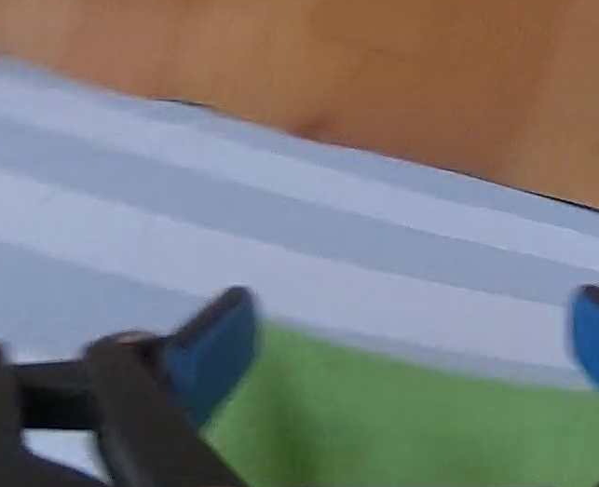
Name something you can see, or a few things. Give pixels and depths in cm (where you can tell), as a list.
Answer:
- green cloth [406, 416]
- striped sheet [34, 169]: 38.5 cm

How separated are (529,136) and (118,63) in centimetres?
33.7

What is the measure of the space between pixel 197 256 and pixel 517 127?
0.312 metres

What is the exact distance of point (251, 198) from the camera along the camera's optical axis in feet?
1.434

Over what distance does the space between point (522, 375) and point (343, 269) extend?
116 mm

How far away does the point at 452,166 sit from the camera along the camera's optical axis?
1.864ft

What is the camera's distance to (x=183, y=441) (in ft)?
0.258

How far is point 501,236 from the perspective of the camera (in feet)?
1.605

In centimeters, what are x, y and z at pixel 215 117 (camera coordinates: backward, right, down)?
(-52.1, -6.4, -9.3)

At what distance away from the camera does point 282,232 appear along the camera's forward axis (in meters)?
0.414

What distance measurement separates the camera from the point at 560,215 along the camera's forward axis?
55.7 cm

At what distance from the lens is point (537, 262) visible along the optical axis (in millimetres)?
471

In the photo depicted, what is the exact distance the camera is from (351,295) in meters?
0.382

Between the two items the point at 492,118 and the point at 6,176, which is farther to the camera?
the point at 492,118

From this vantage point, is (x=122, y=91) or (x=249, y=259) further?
(x=122, y=91)

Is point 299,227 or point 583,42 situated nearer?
point 299,227

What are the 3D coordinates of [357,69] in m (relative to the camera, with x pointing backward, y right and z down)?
(-0.524, 0.043, -0.133)

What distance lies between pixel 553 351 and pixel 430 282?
8.4cm
